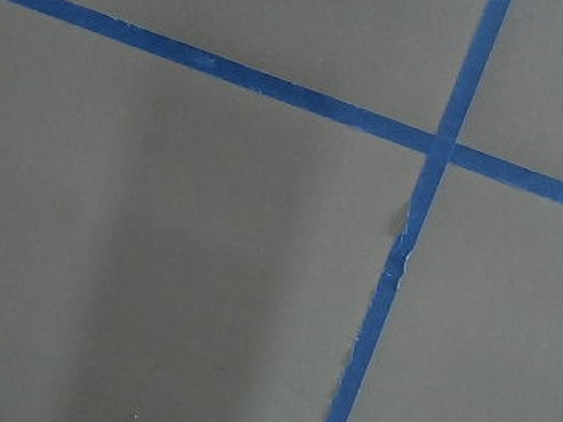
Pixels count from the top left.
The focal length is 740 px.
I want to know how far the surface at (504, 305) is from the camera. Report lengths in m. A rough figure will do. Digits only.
0.35
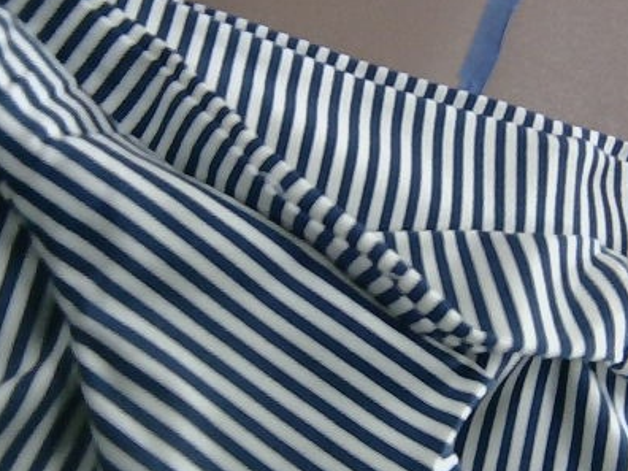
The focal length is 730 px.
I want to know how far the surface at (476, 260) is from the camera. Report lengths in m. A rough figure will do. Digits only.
0.19
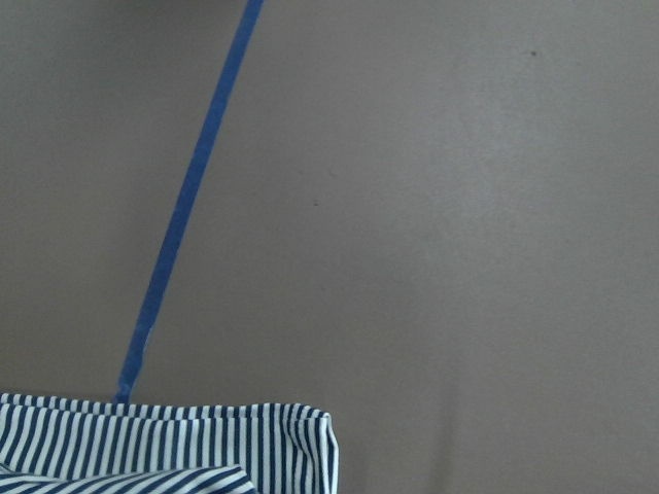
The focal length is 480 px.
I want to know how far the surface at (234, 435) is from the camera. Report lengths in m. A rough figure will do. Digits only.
0.26
